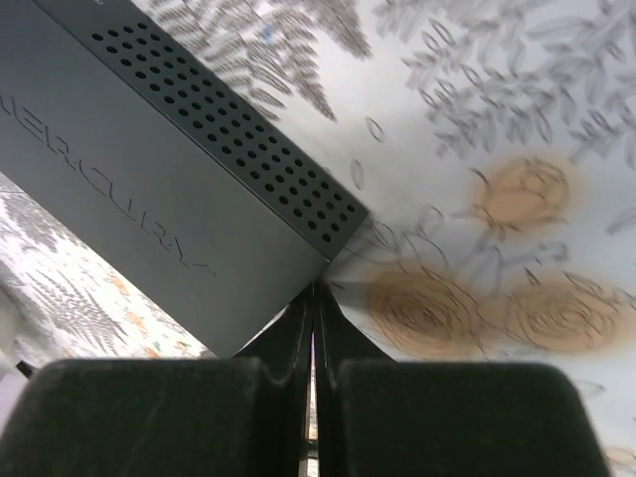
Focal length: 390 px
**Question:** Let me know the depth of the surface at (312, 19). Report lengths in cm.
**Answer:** Its depth is about 9.3cm.

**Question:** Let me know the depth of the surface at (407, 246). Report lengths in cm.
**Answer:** Its depth is about 11.9cm.

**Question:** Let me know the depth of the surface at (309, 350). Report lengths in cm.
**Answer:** Its depth is about 8.9cm.

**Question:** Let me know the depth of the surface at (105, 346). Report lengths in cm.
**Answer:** Its depth is about 34.5cm.

